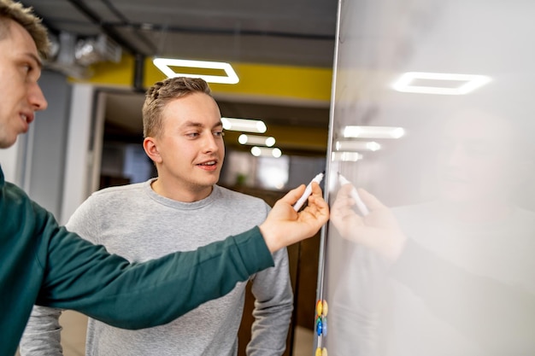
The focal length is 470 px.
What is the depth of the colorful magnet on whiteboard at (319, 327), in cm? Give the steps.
Opposite edges: (319, 317), (319, 336)
True size ≈ 4.4 cm
Apparent size = 336 - 317 = 19 px
Distance = focal length × true size / apparent size = 470 × 4.4 / 19 = 108.8 cm
